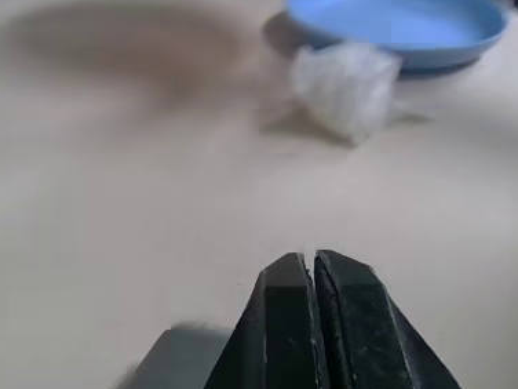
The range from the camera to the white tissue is 12.3 in.
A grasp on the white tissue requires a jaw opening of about 2.5 in.
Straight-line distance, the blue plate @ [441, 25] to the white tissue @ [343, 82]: 9.3 in.
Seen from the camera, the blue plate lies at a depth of 19.3 in.
